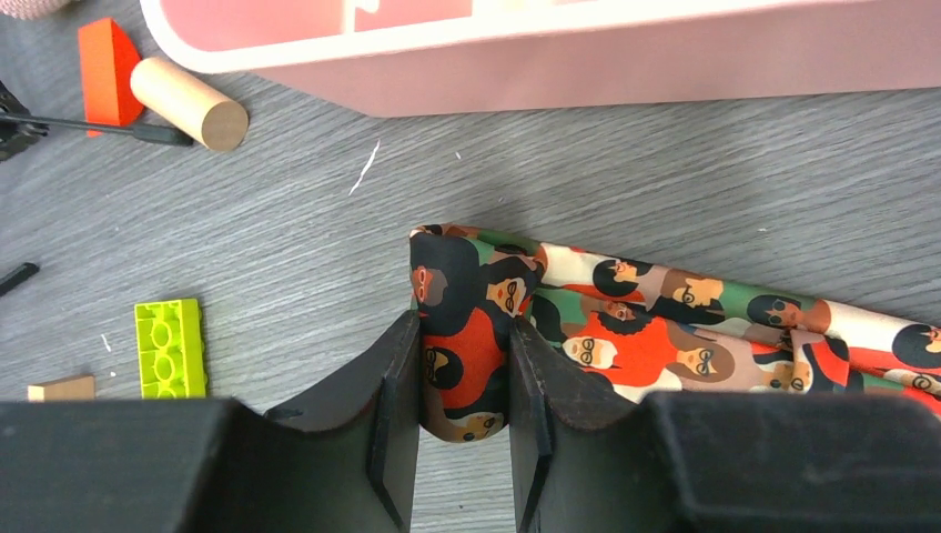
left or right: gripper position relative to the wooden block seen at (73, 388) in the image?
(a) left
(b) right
b
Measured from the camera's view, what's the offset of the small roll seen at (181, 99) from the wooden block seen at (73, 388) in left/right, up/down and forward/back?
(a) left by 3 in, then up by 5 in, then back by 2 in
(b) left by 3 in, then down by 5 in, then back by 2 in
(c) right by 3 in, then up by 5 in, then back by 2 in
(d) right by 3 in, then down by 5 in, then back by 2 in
c
